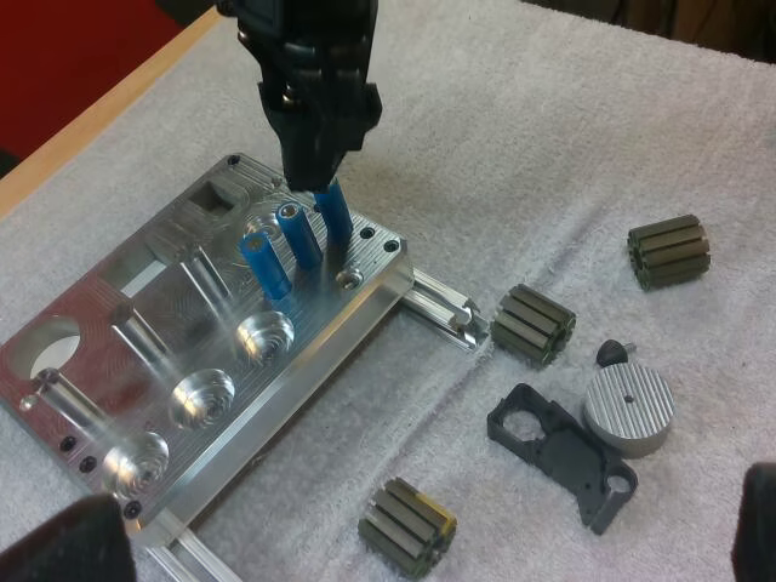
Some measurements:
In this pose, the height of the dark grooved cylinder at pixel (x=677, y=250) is 3.2 cm.
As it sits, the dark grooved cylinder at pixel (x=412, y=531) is 3.3 cm tall.
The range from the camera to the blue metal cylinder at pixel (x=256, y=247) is 43.2 cm.
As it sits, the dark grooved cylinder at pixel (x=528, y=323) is 3.2 cm tall.
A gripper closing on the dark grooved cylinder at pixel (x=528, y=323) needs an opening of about 4.4 cm.
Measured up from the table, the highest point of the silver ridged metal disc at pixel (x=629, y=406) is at 2.8 cm.
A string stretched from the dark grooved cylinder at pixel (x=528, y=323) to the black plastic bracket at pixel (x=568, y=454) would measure 8.1 cm.
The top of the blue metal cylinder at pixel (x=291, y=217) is 9.8 cm above the table.
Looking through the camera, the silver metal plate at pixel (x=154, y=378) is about 44.7 cm away.
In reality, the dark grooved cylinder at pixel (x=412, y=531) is 4.7 cm wide.
